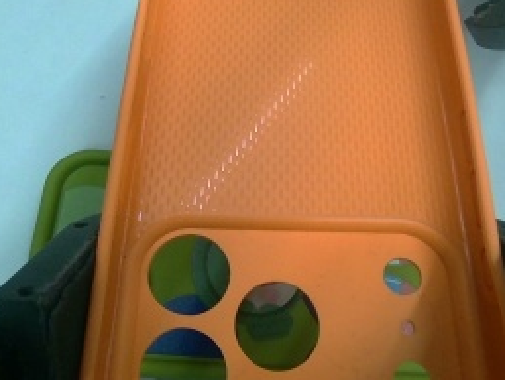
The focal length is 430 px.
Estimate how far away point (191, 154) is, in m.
0.087
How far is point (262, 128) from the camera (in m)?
0.088
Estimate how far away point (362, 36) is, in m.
0.096
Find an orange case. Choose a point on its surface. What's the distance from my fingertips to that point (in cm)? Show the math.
Where the fingertips would meet: pixel (288, 233), depth: about 11.2 cm
Orange case: pixel (299, 150), depth: about 8.7 cm
Forward = object depth - fingertip depth = 8.7 - 11.2 = -2.5 cm
Right of the fingertips: about 0.0 cm
Down from the fingertips: about -1.8 cm
Total distance = sqrt(forward^2 + right^2 + down^2) = sqrt((-2.5)^2 + 0.0^2 + (-1.8)^2) = 3.1 cm
